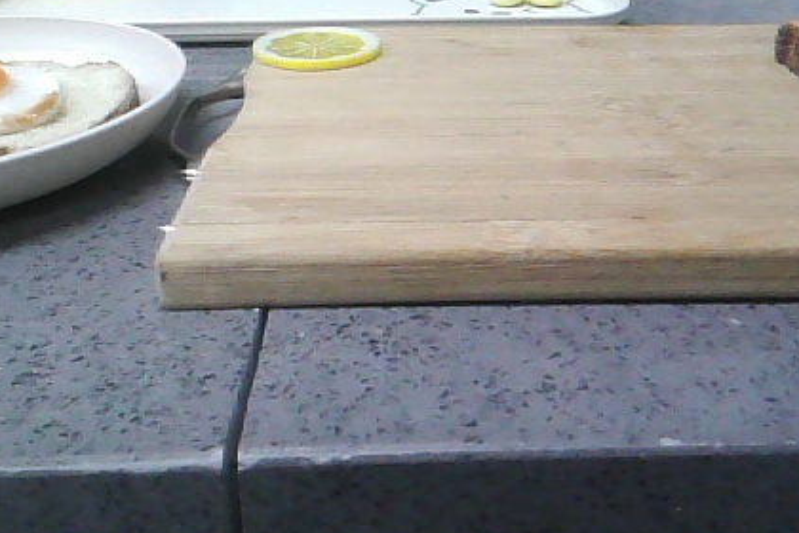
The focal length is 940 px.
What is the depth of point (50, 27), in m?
0.435
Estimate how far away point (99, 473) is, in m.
0.204
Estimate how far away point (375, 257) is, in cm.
25.6
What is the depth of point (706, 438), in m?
0.211
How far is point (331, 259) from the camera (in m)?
0.255
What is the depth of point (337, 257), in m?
0.255
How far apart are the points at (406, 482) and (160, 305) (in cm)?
9.0
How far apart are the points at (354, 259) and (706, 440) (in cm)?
10.1
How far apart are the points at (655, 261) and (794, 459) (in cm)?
6.5
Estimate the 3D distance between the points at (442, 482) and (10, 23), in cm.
33.6
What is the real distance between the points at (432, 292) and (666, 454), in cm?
7.8
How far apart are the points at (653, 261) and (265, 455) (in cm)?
11.6
